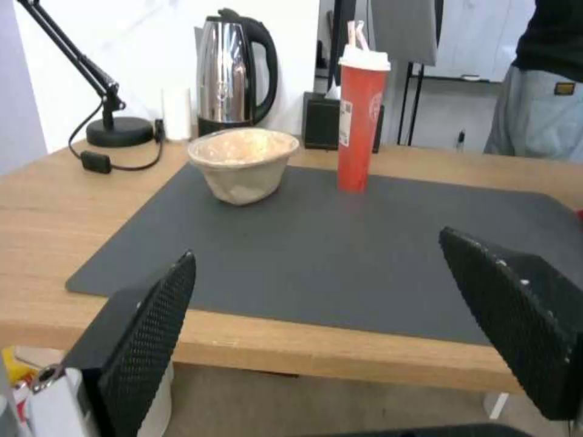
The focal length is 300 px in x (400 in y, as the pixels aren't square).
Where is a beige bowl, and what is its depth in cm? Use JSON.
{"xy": [242, 162], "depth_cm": 42.7}
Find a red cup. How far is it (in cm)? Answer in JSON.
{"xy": [363, 84], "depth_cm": 49.2}
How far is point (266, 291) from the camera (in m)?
0.328
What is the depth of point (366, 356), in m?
0.265
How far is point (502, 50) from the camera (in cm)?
265.7
